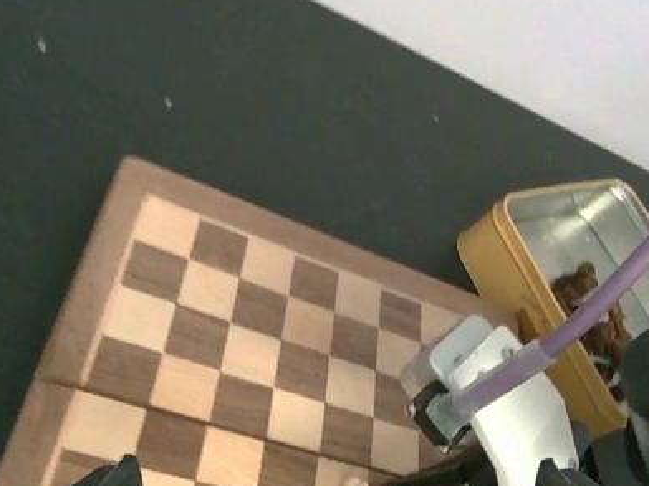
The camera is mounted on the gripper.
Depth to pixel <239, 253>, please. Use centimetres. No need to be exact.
I'd say 38 centimetres.
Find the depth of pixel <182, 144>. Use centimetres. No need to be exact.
Somewhere near 44 centimetres.
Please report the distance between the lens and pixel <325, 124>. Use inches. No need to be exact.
20 inches.
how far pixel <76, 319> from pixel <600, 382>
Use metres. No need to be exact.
0.32 metres
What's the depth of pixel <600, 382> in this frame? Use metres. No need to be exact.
Maybe 0.42 metres.
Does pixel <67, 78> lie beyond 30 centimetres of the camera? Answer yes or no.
yes
